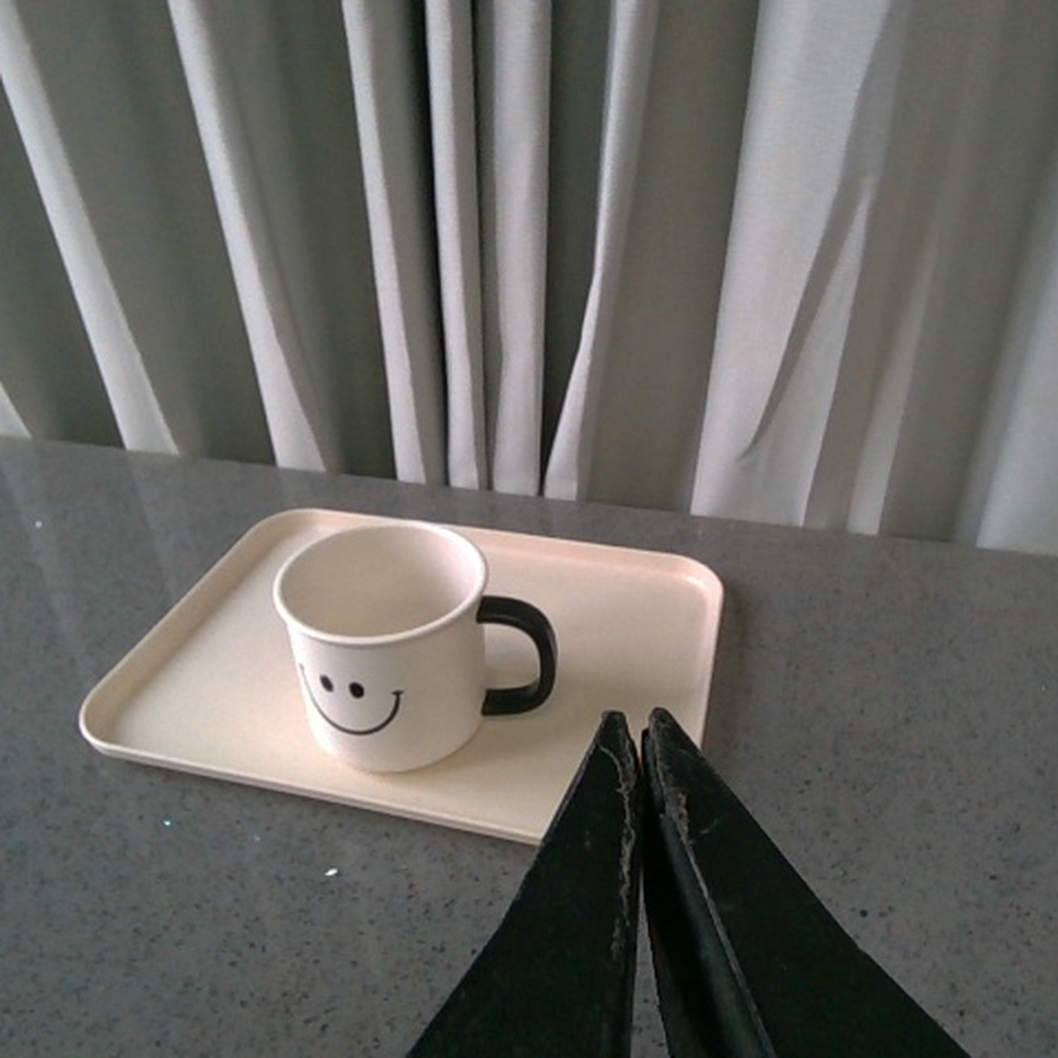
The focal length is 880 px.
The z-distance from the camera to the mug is 45.0 cm.
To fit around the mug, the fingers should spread 10.6 cm.
